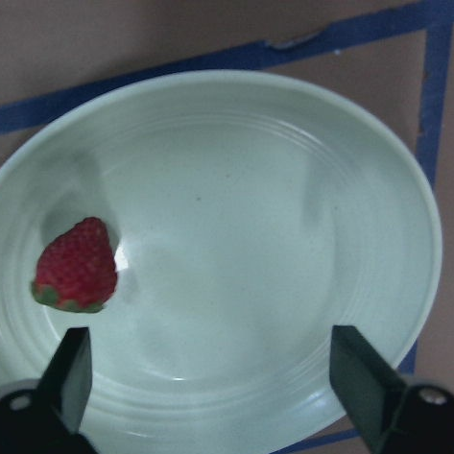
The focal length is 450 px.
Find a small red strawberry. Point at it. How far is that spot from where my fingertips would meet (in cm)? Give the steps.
Where the fingertips would meet: pixel (210, 337), depth: about 15.9 cm
Small red strawberry: pixel (76, 278), depth: about 16.0 cm
Ahead = object depth - fingertip depth = 16.0 - 15.9 = 0.1 cm
Right of the fingertips: about -4.8 cm
Down from the fingertips: about -2.1 cm
Distance = sqrt(ahead^2 + right^2 + down^2) = sqrt(0.1^2 + (-4.8)^2 + (-2.1)^2) = 5.2 cm
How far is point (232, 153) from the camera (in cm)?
16.7
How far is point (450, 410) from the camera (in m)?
0.10
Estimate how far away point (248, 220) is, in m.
0.18
